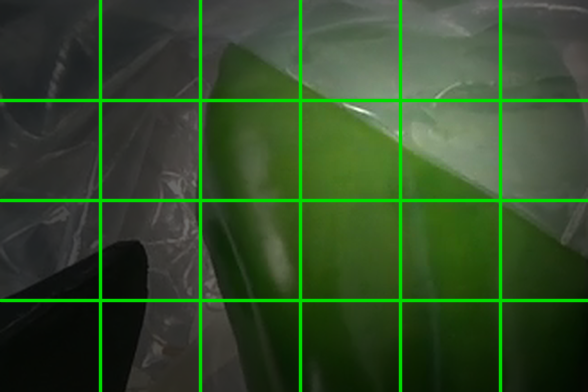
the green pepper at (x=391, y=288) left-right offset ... 0.3 inches to the right
